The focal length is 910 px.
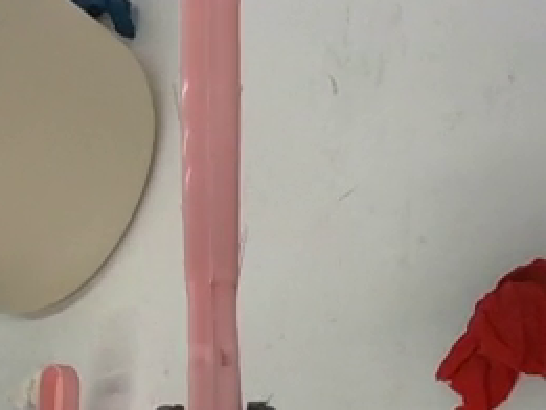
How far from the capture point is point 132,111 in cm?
57.2

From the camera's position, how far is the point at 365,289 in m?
0.436

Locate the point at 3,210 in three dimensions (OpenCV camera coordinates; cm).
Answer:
(-15.3, 0.3, 50.3)

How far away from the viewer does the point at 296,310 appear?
45.8 cm

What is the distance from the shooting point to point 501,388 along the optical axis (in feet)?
1.203

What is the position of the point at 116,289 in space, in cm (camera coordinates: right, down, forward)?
(-10.0, 5.3, 56.3)

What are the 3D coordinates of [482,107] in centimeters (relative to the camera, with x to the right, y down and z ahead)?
(9.5, -4.4, 43.1)

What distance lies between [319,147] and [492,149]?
0.104 metres

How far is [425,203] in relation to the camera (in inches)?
16.98

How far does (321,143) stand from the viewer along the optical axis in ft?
1.606

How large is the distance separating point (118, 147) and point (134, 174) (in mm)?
21

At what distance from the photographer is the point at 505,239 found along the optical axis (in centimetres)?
39.6

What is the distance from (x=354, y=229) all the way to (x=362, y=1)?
0.437ft

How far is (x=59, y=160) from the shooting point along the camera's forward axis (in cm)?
51.8

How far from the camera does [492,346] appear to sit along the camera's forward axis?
1.164ft
